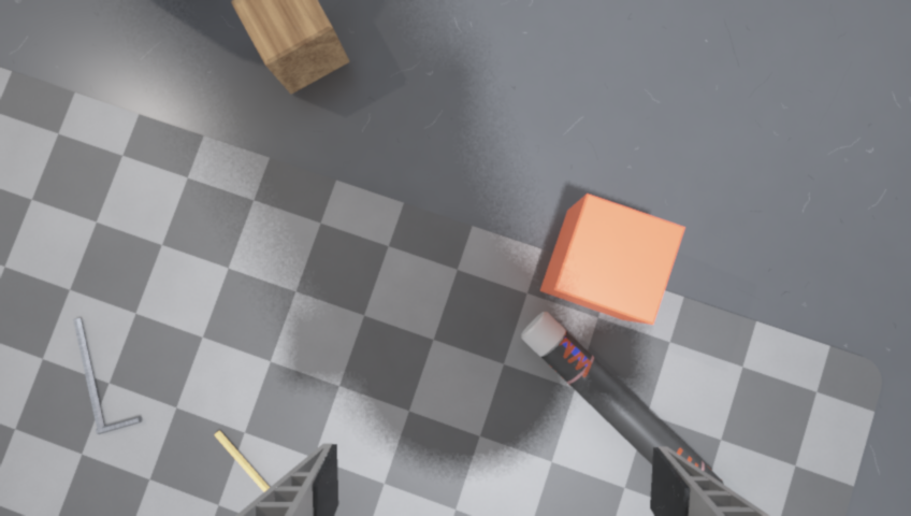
Gripper needs to go left or right to reach the marker? Right.
Report the depth value at the hex key. 22.6 centimeters.
Which of the block seen at <612, 259> and the driver bit sits nearer to my fingertips? The block.
I'd like to know the vertical offset, gripper frame, from my fingers' line to the cube seen at <292, 39>. 13.8 centimeters up.
How far do the fingertips need to slide left or right to match up with the spot at <569, 286>? 3.2 centimeters to the right.
